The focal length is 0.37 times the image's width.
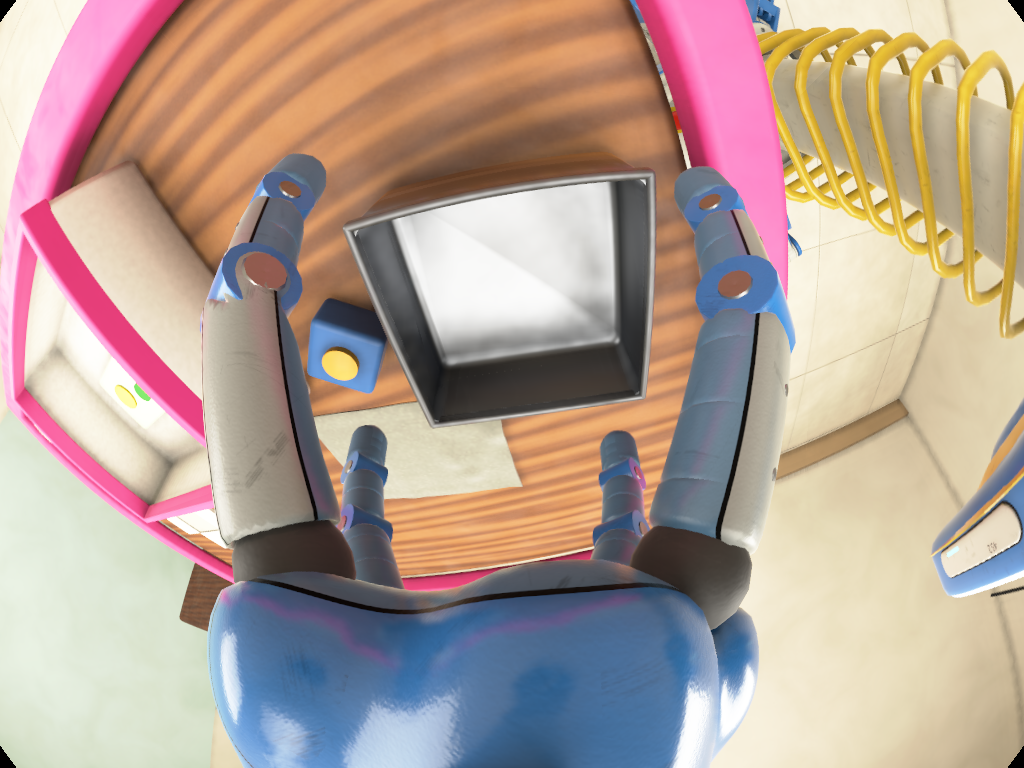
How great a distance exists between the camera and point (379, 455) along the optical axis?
163mm

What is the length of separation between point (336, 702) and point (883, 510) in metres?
2.270

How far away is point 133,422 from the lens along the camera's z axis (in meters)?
0.278

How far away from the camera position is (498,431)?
0.282m

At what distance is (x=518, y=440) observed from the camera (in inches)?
11.73

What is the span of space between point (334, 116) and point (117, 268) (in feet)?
0.459

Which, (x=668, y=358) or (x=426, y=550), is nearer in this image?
(x=668, y=358)

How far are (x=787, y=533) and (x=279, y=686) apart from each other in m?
2.052

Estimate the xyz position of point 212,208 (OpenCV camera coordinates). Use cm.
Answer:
(-17.4, -10.2, 15.4)

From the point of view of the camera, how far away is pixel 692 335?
0.229 meters

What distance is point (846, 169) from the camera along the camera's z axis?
322 millimetres

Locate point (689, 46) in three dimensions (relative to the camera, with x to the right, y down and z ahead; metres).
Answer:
(0.069, -0.130, 0.093)

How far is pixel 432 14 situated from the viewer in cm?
10.5

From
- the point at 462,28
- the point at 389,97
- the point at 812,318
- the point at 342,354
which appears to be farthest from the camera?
the point at 812,318

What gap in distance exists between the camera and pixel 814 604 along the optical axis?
110.3 centimetres

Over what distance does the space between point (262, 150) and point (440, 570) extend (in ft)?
1.811

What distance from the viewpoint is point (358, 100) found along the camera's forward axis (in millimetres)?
130

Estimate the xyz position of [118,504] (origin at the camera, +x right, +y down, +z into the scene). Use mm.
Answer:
(-755, 231, 413)

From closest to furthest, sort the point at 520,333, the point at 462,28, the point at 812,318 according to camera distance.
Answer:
1. the point at 462,28
2. the point at 520,333
3. the point at 812,318

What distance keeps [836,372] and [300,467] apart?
74.65 inches

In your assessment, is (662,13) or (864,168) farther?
(864,168)

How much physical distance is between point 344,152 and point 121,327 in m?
0.144

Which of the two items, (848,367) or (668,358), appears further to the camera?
(848,367)
